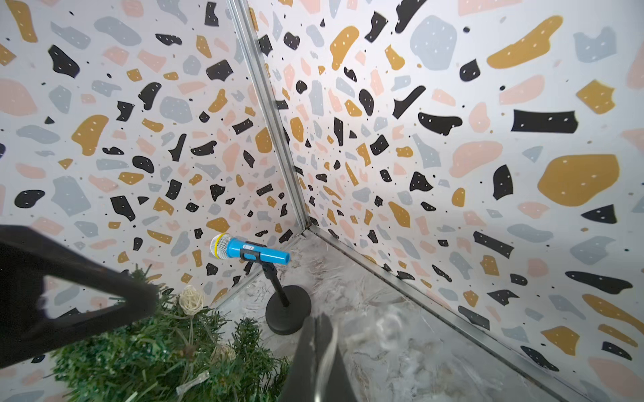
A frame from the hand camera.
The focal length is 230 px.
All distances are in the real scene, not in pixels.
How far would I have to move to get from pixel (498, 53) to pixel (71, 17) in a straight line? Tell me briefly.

Going straight from pixel (498, 53) to pixel (71, 17) covers 0.626m.

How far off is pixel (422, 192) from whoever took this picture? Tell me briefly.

In camera coordinates, pixel (422, 192) has a depth of 0.407m.

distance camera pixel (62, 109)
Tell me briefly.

In this image, the depth of pixel (62, 109) is roughly 0.390m.

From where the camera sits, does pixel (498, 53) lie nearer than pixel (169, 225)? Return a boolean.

True

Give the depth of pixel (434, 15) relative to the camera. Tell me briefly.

The distance from the camera to pixel (434, 15) is 0.270m.

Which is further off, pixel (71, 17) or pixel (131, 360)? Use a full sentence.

Checking pixel (71, 17) against pixel (131, 360), the farther from the camera turns out to be pixel (71, 17).

